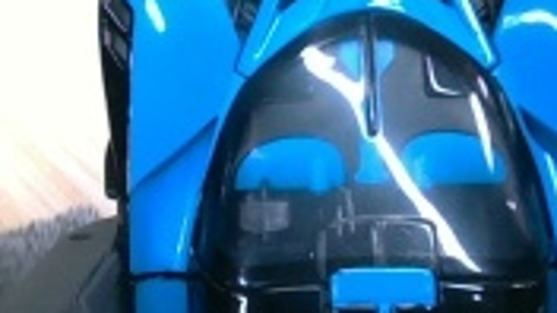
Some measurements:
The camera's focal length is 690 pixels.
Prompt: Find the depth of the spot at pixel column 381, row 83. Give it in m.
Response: Approx. 0.075 meters.

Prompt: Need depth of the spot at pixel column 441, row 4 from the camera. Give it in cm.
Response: Approx. 7.7 centimeters.

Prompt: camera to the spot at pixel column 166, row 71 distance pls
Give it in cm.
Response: Approx. 7.7 centimeters.

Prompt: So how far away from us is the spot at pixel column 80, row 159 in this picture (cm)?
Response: Approx. 21.9 centimeters.

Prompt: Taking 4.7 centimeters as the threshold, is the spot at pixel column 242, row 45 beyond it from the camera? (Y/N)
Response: Y.

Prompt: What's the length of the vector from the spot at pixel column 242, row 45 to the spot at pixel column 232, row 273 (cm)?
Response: Approx. 2.5 centimeters.

